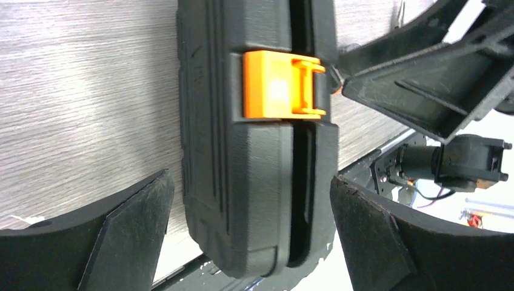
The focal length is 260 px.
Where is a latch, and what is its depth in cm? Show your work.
Position in the image: (273, 91)
Edges: (284, 53), (284, 119)
Apparent size = 119 - 53 = 66 px
Real size ≈ 3.7 cm
Distance from the camera = focal length · real size / apparent size = 260 · 3.7 / 66 = 14.6 cm
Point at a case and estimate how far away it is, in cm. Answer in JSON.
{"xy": [243, 151], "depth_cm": 14.3}
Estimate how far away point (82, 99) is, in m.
0.216
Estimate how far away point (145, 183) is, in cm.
11.6
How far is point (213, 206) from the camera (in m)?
0.170
